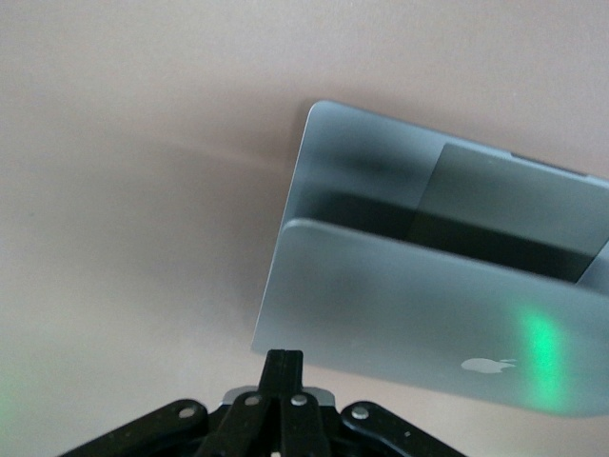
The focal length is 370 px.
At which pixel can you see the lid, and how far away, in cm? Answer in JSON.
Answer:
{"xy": [428, 315], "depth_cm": 25.5}

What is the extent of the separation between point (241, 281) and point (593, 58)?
0.867 feet

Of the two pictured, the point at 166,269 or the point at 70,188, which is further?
the point at 166,269

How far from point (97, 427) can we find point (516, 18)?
0.50 metres

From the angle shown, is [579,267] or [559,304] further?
[579,267]

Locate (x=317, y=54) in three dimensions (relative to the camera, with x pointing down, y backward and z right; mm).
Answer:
(-101, -209, 6)

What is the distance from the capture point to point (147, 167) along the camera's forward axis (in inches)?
9.67

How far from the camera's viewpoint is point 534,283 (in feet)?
0.76

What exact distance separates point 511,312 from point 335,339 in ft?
0.41

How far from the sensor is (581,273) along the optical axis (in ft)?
0.88

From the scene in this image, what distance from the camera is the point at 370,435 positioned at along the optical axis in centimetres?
10.0

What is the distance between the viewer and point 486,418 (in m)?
0.35

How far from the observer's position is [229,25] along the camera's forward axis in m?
0.20

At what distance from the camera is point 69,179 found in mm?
252

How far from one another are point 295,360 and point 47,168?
22.0 cm

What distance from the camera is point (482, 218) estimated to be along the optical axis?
9.78 inches

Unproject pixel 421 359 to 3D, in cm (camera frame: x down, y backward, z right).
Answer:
(10.0, -29.0, 9.0)

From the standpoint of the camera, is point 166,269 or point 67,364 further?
point 67,364
